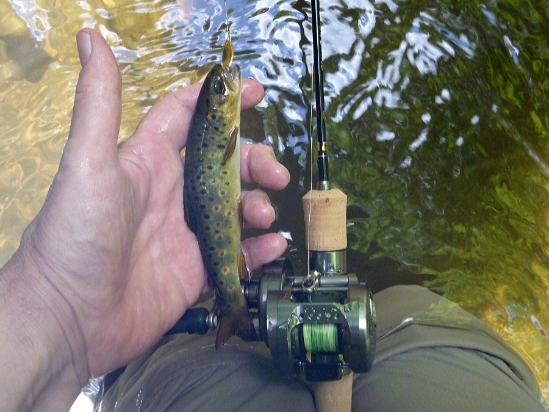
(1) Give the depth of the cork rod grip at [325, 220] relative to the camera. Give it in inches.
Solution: 14 in
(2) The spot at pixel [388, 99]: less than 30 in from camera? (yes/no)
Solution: yes
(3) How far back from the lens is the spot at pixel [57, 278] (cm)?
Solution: 33 cm
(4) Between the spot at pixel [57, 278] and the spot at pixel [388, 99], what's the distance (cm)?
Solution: 25 cm
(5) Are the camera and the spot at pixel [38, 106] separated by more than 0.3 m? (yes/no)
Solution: yes
